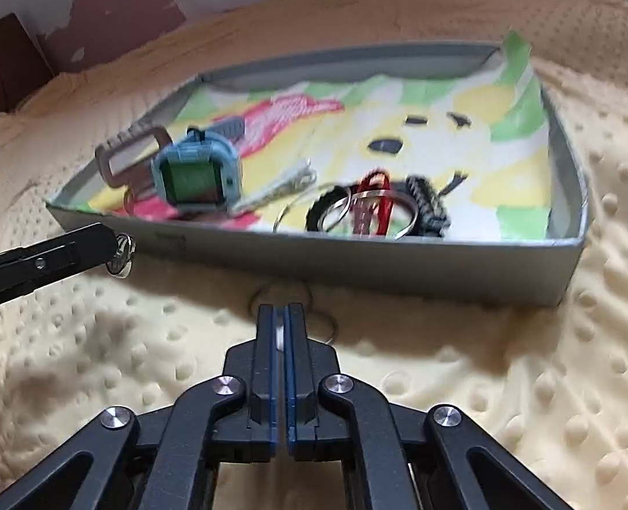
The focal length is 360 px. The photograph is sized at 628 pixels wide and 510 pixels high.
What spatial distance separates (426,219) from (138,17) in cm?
141.1

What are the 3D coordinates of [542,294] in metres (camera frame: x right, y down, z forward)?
(0.085, 0.016, 0.111)

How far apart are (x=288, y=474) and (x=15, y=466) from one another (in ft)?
0.50

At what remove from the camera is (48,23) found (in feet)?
3.36

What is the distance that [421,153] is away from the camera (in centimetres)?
20.3

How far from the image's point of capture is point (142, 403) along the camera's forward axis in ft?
0.40

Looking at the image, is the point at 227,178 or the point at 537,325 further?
the point at 227,178

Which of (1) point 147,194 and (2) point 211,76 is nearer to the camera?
(1) point 147,194

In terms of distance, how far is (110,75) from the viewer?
942 millimetres

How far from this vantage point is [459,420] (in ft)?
0.23

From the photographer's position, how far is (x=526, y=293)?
0.372 feet

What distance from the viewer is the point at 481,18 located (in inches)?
15.57

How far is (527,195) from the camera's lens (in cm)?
15.2

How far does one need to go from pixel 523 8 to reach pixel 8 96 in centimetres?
180.8

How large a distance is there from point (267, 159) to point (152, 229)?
0.344ft

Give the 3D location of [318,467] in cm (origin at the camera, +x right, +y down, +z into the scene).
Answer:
(0.3, 6.4, 9.3)

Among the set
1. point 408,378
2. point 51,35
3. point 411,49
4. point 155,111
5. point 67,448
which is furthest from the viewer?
point 51,35

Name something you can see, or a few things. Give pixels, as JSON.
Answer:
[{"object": "ring", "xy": [121, 251]}]
